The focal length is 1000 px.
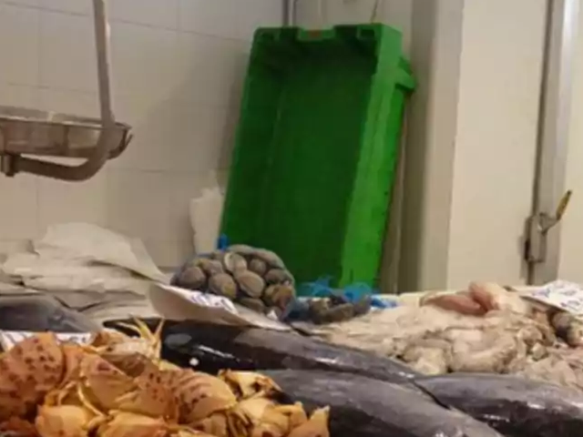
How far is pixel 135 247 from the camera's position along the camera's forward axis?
2601mm

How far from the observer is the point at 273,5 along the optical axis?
293 centimetres

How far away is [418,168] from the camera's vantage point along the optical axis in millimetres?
2620

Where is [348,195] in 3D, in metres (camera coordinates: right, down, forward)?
(0.14, -0.06, 2.52)

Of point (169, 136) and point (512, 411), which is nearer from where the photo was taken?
point (512, 411)

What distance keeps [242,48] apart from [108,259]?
82cm

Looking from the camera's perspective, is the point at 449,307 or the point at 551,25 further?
the point at 551,25

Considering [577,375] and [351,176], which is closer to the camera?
[577,375]

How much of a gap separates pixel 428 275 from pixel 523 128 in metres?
0.53

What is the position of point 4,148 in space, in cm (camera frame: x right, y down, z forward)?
(-34, -8, 120)

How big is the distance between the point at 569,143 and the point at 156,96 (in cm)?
121

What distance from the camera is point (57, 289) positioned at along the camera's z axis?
2.19 meters

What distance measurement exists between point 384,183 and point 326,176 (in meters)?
0.15

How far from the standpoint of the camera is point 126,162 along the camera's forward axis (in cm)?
263

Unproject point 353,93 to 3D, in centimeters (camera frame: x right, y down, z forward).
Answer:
(16, -32, 259)

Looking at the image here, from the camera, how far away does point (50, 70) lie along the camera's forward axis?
2475 millimetres

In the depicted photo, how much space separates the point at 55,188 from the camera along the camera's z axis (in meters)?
2.51

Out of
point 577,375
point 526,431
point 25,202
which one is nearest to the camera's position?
point 526,431

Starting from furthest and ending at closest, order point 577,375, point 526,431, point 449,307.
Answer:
point 449,307 → point 577,375 → point 526,431

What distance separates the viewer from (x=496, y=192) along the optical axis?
8.96ft

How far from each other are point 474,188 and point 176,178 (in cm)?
80

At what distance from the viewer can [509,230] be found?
2789mm

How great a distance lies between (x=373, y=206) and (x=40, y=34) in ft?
3.02
